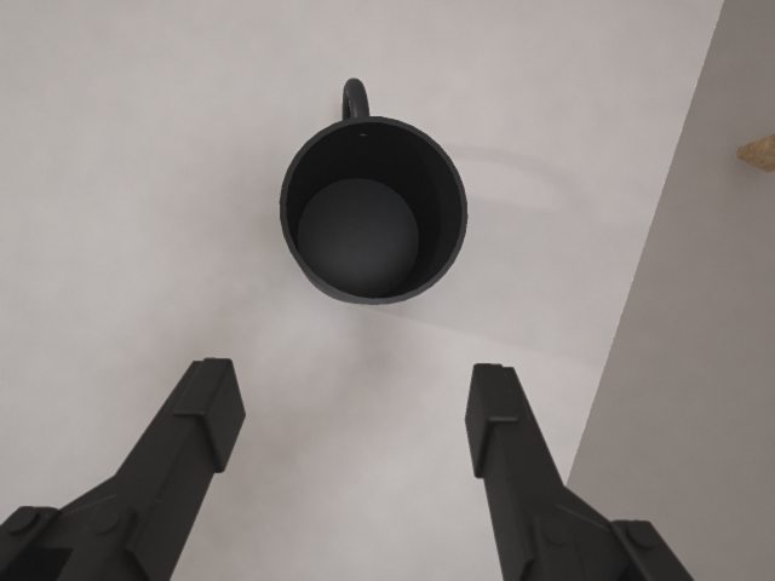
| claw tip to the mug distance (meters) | 0.198 |
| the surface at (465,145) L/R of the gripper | right |
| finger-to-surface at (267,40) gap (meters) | 0.277 |
